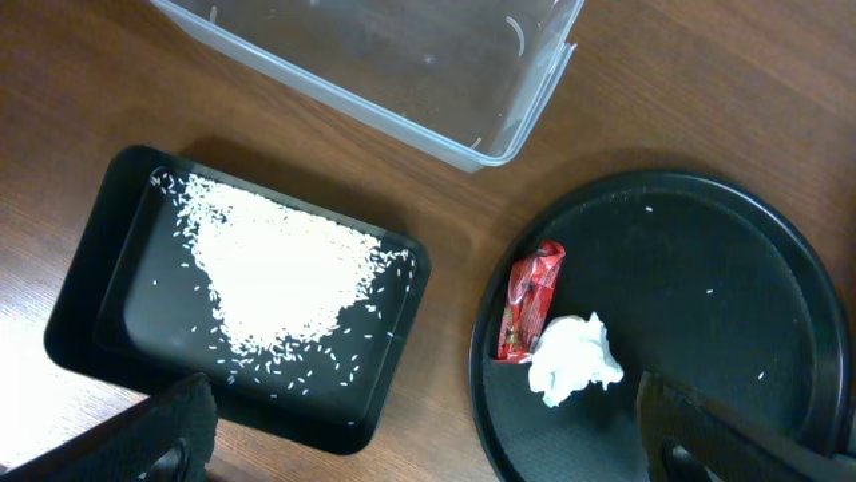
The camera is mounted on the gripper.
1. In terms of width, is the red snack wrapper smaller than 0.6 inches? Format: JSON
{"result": false}
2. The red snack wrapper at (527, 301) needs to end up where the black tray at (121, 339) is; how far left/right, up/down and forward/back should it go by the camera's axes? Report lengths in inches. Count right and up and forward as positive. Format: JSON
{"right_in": -13.8, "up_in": -1.3, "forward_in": -0.1}
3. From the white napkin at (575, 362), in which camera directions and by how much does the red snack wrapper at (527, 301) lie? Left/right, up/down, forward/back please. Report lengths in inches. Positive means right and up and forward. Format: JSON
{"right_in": -1.6, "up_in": 2.0, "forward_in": 0.1}
